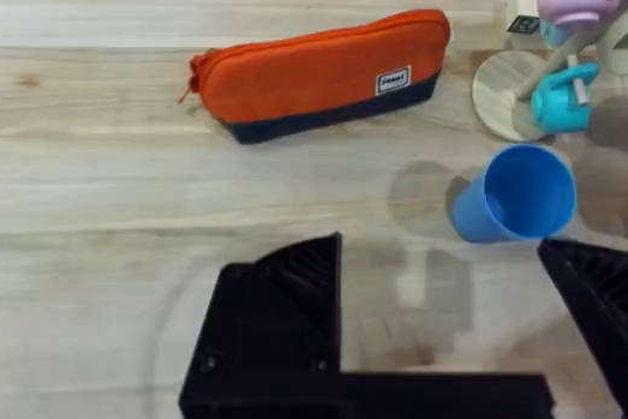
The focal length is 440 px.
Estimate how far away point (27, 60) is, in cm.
43.2
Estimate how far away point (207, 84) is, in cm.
36.4
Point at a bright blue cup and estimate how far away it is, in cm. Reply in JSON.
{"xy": [514, 195], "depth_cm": 40.8}
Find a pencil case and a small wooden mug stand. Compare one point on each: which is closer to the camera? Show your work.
Pencil case: pixel (324, 72), depth ≈ 36.9 cm
Small wooden mug stand: pixel (509, 96), depth ≈ 45.8 cm
Compare the depths: 36.9 < 45.8
Closer to the camera: pencil case
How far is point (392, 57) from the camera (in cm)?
38.5
